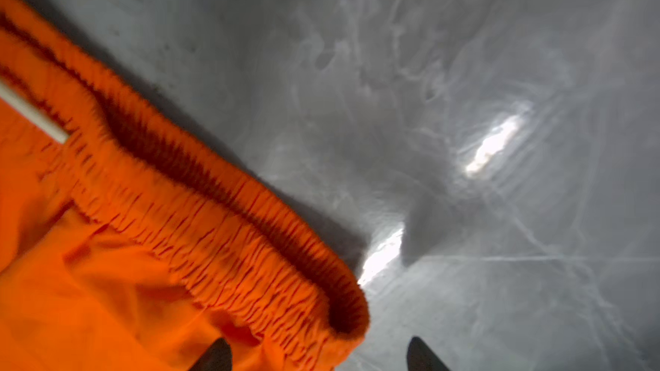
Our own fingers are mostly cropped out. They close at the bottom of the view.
wrist frame vert delta from the gripper's centerline to the orange shorts located at (117, 252)	Up by 1.3 cm.
jaw alignment to the white drawstring located at (57, 136)	Left by 10.4 cm and up by 6.5 cm.
end effector lateral offset to the orange shorts located at (117, 252)	Left by 9.6 cm.
forward end effector travel left to the orange shorts located at (117, 252)	4.0 cm.
